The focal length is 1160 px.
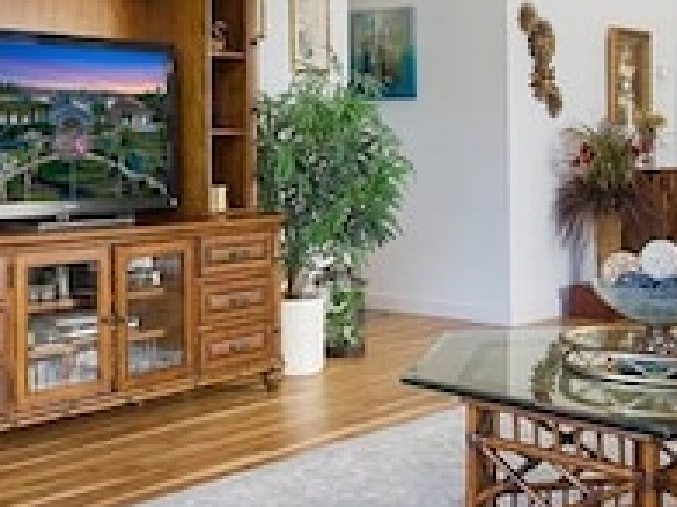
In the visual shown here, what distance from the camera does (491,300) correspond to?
271 inches

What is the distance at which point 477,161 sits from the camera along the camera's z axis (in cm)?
690

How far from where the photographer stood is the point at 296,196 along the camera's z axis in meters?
5.36

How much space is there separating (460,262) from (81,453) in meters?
3.53

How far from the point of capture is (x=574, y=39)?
7360mm

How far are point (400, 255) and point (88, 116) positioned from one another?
10.8 feet

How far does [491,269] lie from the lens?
6.89 metres

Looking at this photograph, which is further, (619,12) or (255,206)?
(619,12)

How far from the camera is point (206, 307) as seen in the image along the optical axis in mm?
4580

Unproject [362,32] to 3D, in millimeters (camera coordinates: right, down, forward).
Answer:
(138, -1394, 7313)

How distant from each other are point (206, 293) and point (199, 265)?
0.39 feet

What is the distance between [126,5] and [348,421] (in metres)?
1.92

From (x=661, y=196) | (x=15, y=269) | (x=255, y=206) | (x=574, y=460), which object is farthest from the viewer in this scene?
(x=661, y=196)

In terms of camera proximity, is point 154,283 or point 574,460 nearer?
point 574,460

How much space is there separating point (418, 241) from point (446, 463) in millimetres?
3349

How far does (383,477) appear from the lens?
3.76 metres

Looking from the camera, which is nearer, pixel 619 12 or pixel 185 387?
pixel 185 387

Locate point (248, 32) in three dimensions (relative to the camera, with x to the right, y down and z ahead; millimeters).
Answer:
(-389, -934, 4852)

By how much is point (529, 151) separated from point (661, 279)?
4007 mm

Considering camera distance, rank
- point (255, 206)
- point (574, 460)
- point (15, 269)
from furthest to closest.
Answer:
point (255, 206)
point (15, 269)
point (574, 460)

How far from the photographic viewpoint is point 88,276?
411 centimetres

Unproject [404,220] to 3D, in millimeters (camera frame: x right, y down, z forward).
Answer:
(382, -211, 7235)

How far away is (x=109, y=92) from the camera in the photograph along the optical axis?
14.4 feet
